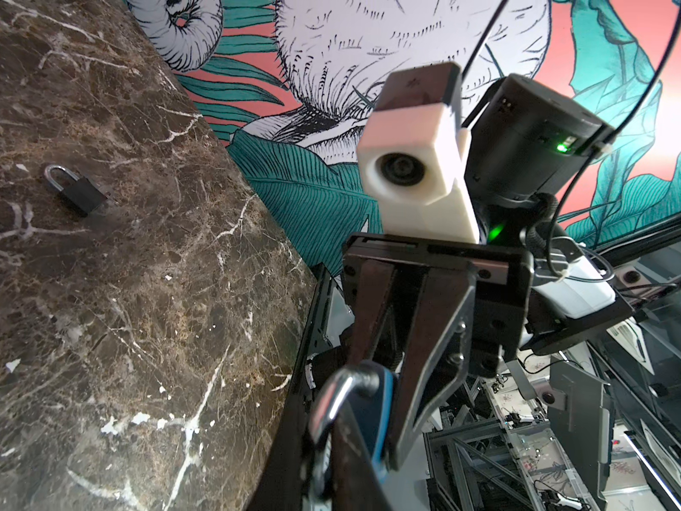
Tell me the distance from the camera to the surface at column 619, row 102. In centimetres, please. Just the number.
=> 55.5
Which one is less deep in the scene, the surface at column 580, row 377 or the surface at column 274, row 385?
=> surface at column 274, row 385
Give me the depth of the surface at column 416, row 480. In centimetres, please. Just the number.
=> 69.1
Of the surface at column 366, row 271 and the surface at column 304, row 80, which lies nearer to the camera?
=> surface at column 366, row 271
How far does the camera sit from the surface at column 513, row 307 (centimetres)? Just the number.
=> 15.2
